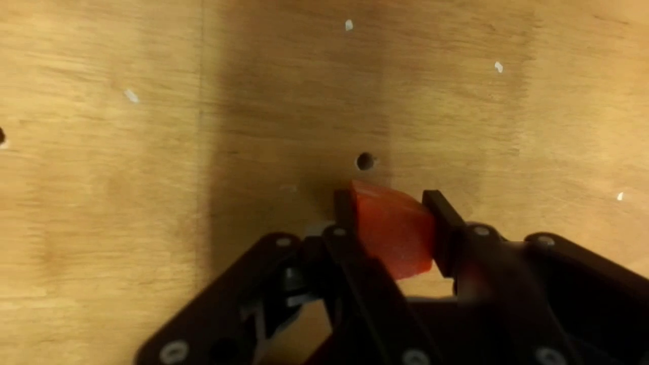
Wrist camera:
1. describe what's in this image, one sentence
A black robot gripper holds a small red object over a light wooden surface that has a few holes and white specks.
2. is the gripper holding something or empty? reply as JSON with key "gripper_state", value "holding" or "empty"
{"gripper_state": "holding"}
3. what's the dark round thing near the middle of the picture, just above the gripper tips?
a hole in the wooden surface
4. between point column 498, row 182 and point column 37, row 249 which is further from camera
point column 498, row 182
